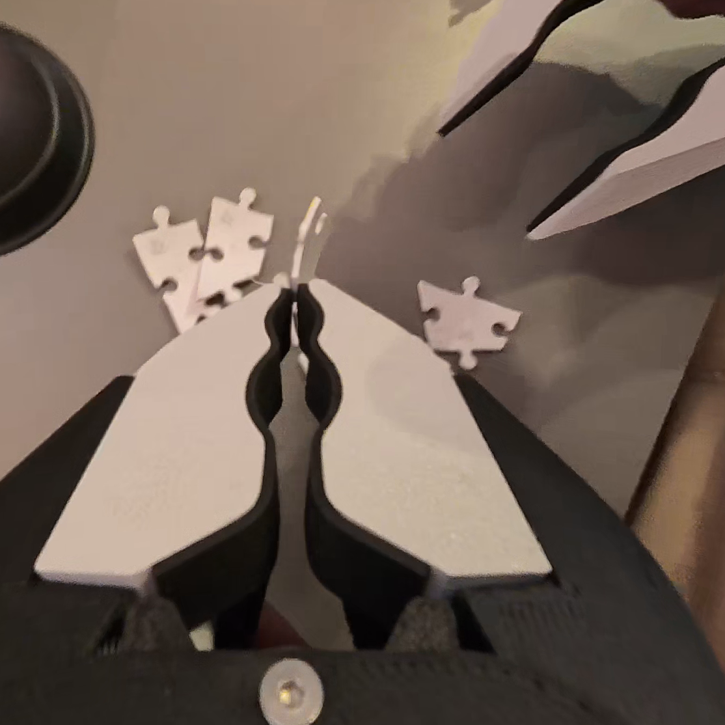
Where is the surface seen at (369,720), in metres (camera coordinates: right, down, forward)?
(0.000, 0.032, 0.050)

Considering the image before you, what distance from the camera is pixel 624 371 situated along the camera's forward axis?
222mm

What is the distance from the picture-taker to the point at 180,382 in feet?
0.293

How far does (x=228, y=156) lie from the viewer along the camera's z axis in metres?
0.187

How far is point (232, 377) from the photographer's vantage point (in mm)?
92

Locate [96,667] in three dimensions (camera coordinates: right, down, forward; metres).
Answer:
(-0.027, 0.029, 0.050)

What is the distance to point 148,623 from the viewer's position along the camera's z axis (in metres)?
0.056

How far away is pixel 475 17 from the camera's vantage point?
222 mm

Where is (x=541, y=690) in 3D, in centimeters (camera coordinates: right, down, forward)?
(1.6, 3.0, 5.4)

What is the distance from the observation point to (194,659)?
5.1 cm

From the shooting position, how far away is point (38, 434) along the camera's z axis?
160 mm

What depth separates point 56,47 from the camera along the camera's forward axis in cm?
17.3
